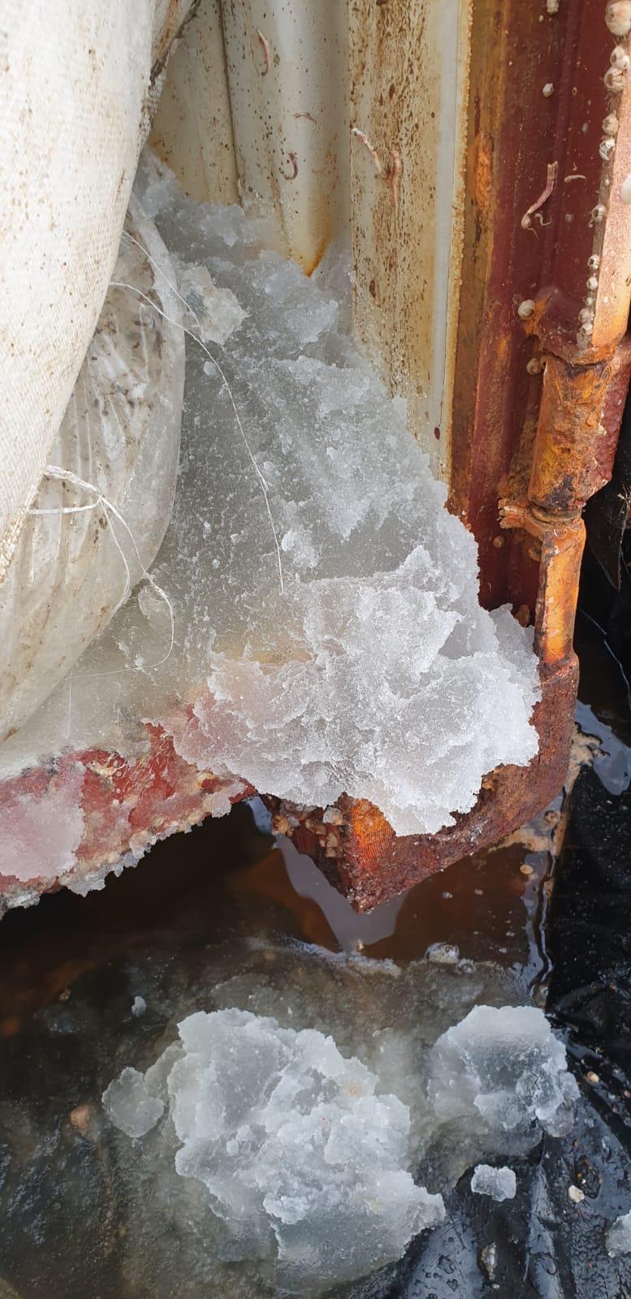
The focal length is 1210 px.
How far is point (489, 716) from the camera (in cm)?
80.9
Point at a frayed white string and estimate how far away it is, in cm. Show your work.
Pixel: (221, 373)
Edge pixels: (125, 230), (283, 594)
Size in the image = √((283 − 125)² + (594 − 230)²) = 397 px
Real size ≈ 29.0 cm
Distance from the camera = focal length × real size / size in the image = 1210 × 29.0 / 397 = 88.4 cm
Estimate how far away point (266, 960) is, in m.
1.056
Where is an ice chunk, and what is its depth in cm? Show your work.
Pixel: (286, 1147)
Edge pixels: (169, 1049), (403, 1249)
Size in the image = √((403 − 169)² + (1249 − 1049)²) = 308 px
Real size ≈ 23.8 cm
Distance from the camera = focal length × real size / size in the image = 1210 × 23.8 / 308 = 93.5 cm
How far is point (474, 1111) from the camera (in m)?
0.959
